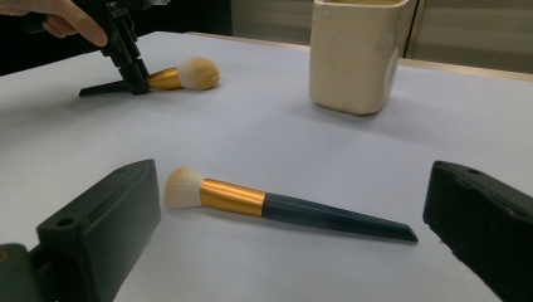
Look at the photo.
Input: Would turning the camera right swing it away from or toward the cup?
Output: toward
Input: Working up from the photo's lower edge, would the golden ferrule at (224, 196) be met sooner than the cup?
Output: yes
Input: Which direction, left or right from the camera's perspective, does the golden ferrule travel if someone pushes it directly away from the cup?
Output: left
